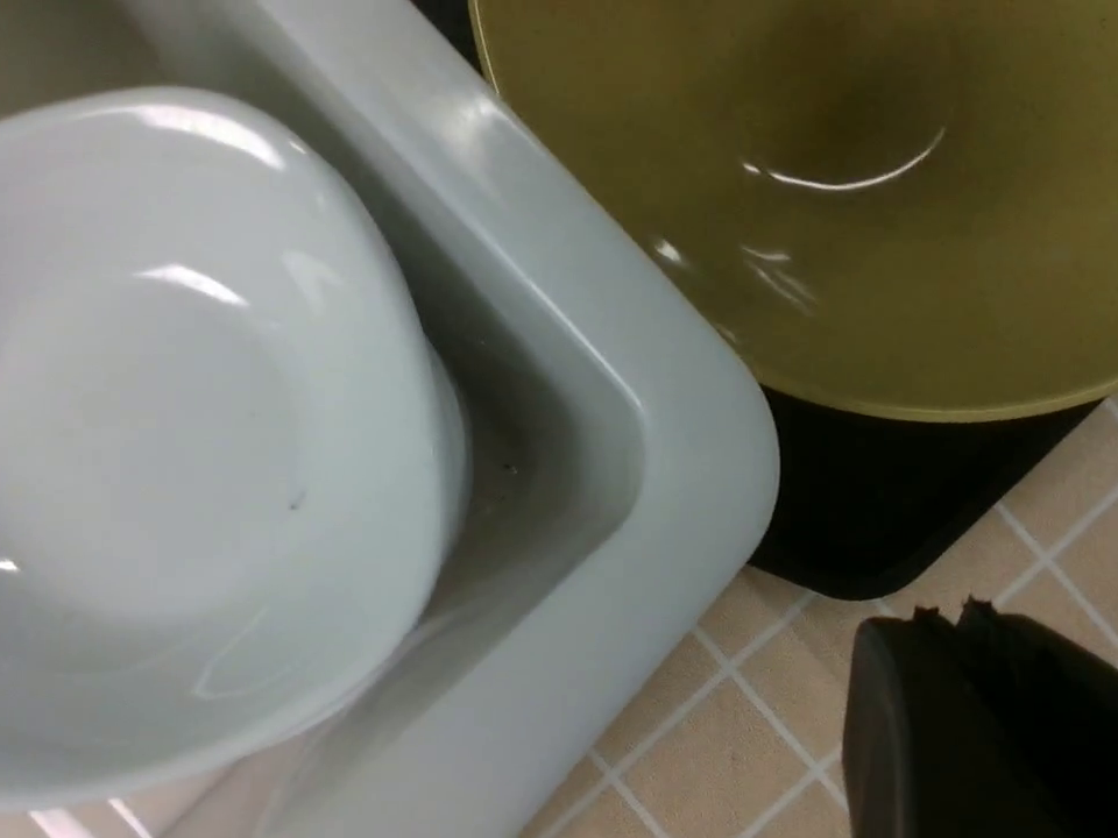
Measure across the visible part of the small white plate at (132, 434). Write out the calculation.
Actual size ≈ 12.5 cm
Edges: (11, 119), (199, 770)
Size in pixels = √((199 - 11)² + (770 - 119)²) = 678 px
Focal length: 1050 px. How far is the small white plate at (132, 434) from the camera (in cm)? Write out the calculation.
Depth = focal length · actual size / size in pixels = 1050 · 12.5 / 678 = 19.4 cm
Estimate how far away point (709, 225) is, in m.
0.315
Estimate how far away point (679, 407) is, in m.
0.176
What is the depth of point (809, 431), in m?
0.320
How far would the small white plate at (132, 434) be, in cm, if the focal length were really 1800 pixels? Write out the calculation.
Depth = focal length · actual size / size in pixels = 1800 · 12.5 / 678 = 33.2 cm
